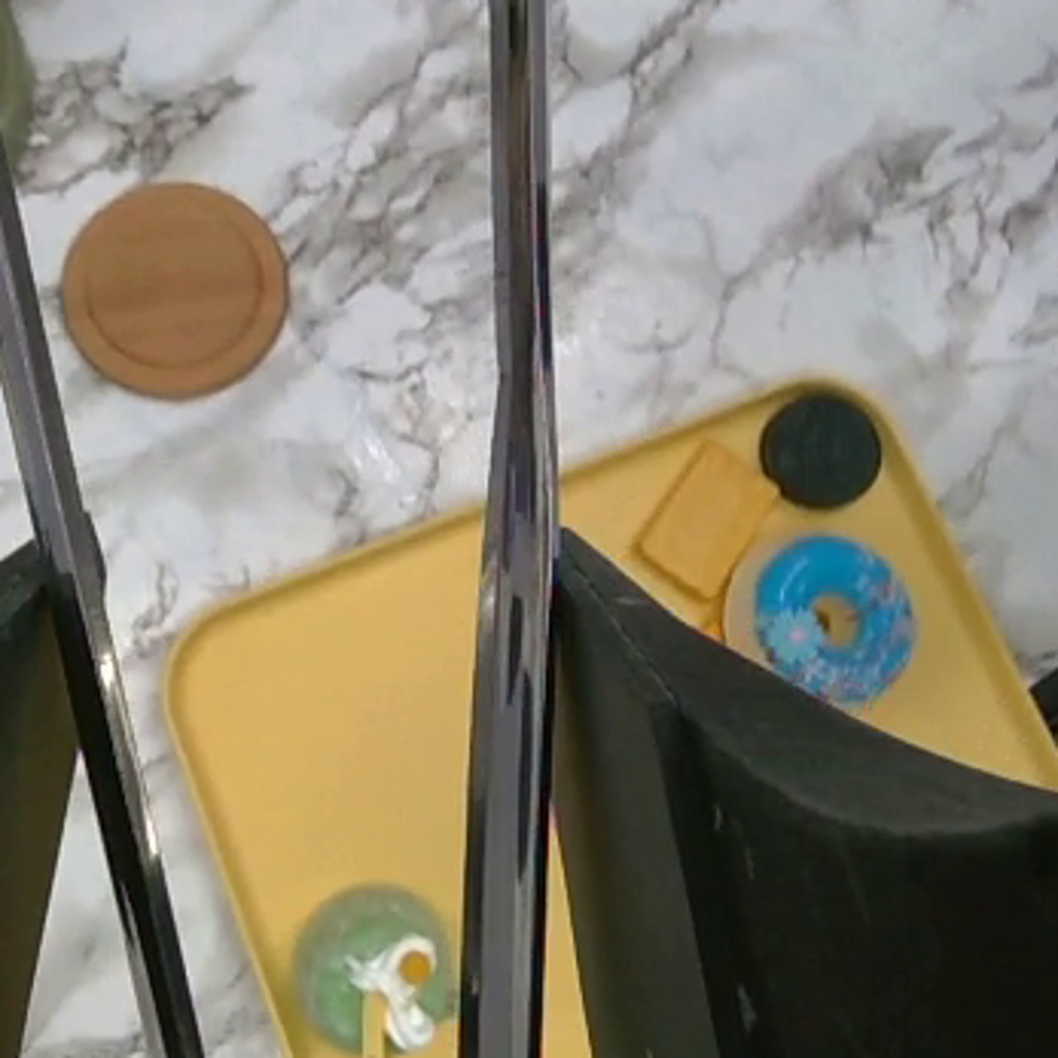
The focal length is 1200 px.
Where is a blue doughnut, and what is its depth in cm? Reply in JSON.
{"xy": [821, 565], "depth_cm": 44.3}
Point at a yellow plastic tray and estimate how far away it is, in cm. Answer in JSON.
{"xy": [318, 696], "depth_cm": 44.5}
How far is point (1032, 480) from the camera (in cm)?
49.0
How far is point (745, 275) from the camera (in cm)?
50.3
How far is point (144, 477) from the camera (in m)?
0.465
